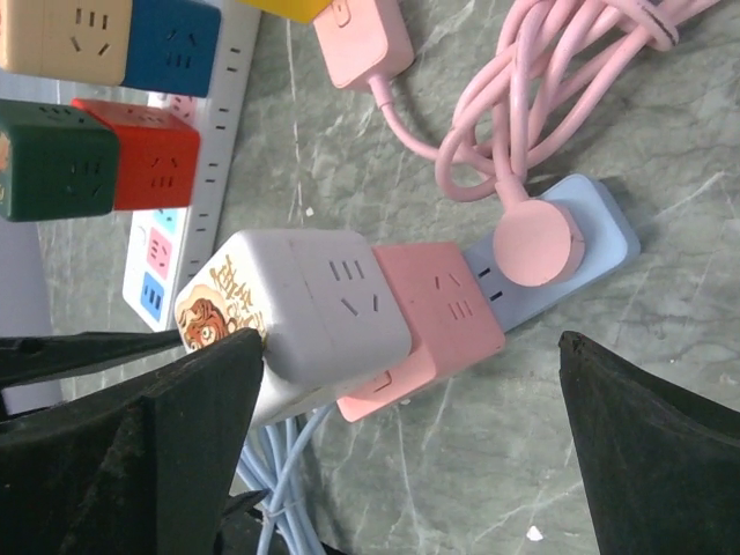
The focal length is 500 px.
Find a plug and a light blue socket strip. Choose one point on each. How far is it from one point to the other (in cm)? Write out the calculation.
Plug: pixel (360, 26), depth: about 26.7 cm
Light blue socket strip: pixel (581, 193), depth: about 21.1 cm
Difference across the image: about 14.1 cm
Depth difference = 26.7 - 21.1 = 5.6 cm
Straight-line distance = sqrt(difference across the image^2 + depth difference^2) = sqrt(14.1^2 + 5.6^2) = 15.2 cm
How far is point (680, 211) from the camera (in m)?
0.21
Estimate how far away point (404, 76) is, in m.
0.29
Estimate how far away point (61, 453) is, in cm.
6.7
